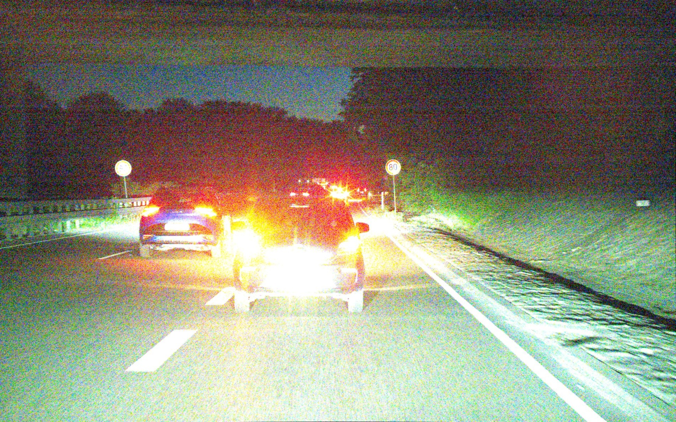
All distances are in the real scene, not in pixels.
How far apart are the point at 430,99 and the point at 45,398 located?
64.3 meters

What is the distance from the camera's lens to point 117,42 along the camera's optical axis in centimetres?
3274

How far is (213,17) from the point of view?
2783 cm

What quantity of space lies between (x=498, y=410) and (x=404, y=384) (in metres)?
1.32

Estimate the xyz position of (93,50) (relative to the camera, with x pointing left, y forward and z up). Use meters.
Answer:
(7.27, 36.21, 4.67)

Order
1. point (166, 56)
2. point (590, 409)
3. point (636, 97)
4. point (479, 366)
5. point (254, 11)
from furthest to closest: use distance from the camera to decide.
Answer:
point (636, 97) > point (166, 56) > point (254, 11) > point (479, 366) > point (590, 409)

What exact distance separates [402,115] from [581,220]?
39.8 meters

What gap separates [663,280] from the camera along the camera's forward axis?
69.8 feet

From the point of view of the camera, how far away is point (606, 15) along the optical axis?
30.6 metres

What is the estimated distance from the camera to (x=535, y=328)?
13268 mm

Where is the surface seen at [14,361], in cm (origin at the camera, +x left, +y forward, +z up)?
(290, 1090, -139)

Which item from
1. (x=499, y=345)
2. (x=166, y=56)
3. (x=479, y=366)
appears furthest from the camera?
(x=166, y=56)

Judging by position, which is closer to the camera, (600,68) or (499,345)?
(499,345)

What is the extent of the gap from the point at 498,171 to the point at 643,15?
77.8 ft

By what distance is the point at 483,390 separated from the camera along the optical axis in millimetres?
9517

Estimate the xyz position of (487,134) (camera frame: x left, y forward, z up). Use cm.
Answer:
(-882, 7019, 419)

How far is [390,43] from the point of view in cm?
3327

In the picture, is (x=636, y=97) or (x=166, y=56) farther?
(x=636, y=97)

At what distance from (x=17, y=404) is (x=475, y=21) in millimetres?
21957

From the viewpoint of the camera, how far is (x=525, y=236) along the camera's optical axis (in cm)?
3920

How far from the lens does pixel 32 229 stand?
4151 centimetres

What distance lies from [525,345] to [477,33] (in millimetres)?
19138

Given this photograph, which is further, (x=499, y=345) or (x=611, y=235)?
(x=611, y=235)
